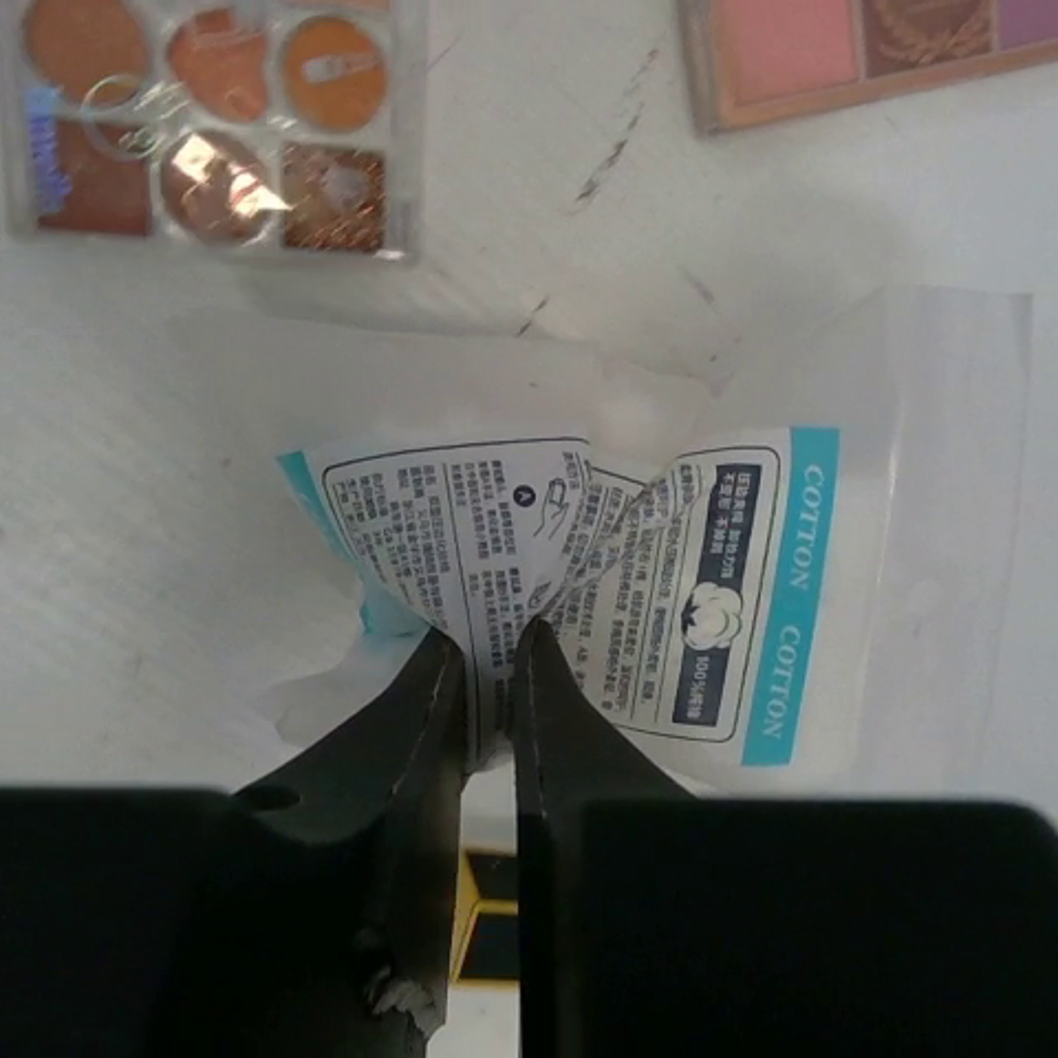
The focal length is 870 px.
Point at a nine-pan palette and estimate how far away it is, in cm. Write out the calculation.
Pixel: (239, 126)
Edge pixels: (5, 130), (422, 130)
Span in pixels = 422 - 5 = 417 px
Physical span: about 7.4 cm
Distance from the camera = focal length * physical span / span in pixels = 870 * 7.4 / 417 = 15.4 cm
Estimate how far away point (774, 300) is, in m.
0.198
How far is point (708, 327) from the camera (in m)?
0.196
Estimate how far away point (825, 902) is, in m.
0.031
